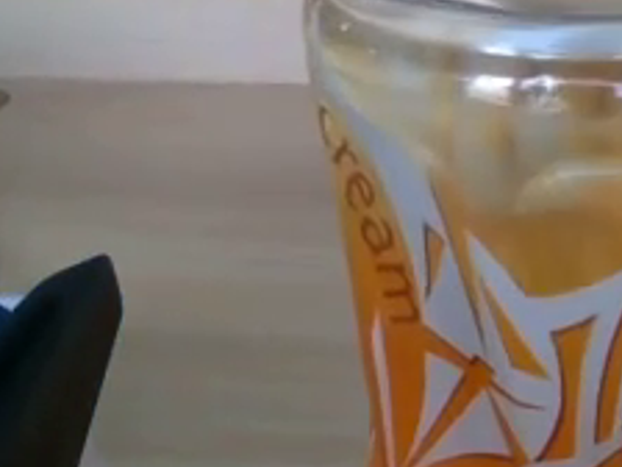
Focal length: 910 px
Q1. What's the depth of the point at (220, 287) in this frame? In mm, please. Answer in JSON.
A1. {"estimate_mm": 341}

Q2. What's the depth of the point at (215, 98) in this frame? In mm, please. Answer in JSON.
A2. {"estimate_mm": 487}

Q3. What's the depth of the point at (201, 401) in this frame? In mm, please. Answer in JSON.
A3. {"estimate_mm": 284}

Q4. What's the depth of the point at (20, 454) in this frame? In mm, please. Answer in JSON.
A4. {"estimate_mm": 92}

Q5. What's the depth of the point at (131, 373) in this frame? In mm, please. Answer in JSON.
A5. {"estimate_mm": 302}

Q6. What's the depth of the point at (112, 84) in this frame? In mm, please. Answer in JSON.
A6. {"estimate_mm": 497}

